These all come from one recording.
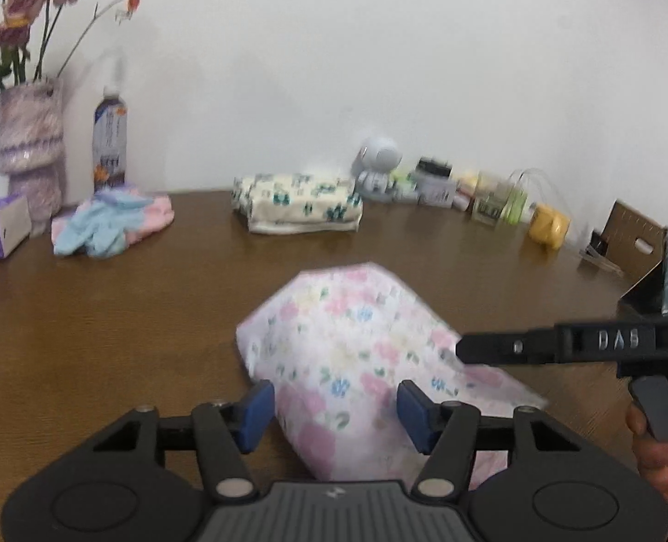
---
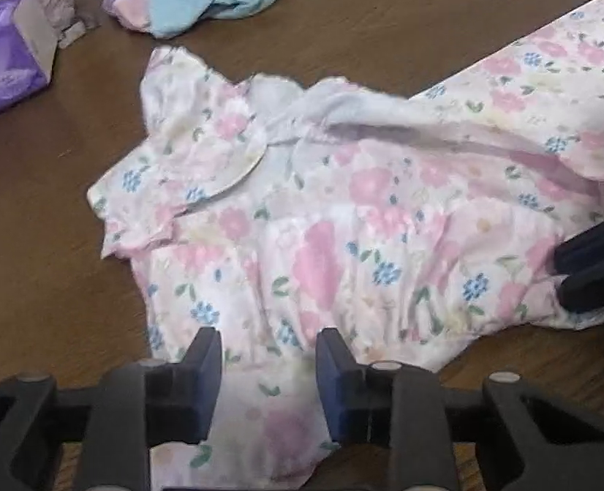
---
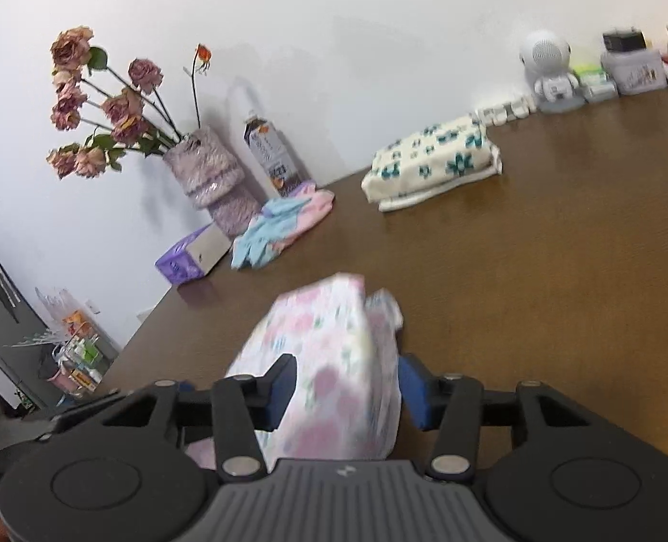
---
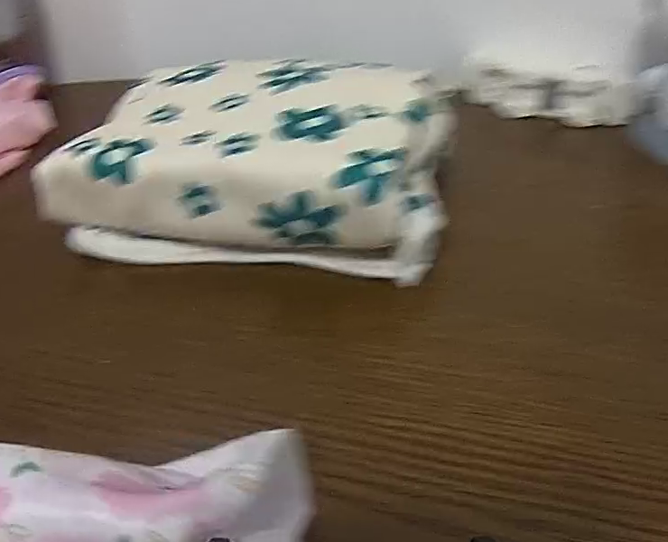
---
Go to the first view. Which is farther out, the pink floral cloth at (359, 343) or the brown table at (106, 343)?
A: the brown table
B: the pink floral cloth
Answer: A
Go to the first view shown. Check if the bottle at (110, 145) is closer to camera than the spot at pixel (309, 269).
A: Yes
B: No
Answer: B
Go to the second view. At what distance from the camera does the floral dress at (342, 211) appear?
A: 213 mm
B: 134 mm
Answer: A
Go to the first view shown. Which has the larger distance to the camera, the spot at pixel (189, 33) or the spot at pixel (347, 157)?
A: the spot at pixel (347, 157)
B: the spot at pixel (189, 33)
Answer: A
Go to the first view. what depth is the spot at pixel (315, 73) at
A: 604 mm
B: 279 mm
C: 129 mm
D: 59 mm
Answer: A
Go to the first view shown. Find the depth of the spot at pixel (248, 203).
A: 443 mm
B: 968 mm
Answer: A
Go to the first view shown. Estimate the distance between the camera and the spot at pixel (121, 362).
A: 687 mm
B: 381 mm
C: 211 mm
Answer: C
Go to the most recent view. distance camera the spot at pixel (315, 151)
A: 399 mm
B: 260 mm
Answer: B
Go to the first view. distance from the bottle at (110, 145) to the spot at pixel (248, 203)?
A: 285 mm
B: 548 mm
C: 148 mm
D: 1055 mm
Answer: A
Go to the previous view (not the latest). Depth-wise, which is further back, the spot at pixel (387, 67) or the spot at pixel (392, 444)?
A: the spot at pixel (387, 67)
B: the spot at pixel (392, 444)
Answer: A
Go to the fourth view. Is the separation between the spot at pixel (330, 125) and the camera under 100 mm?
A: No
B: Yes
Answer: A
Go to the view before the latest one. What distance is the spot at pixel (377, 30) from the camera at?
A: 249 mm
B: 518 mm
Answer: B
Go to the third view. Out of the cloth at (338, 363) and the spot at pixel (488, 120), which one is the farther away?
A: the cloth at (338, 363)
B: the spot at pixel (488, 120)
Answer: B
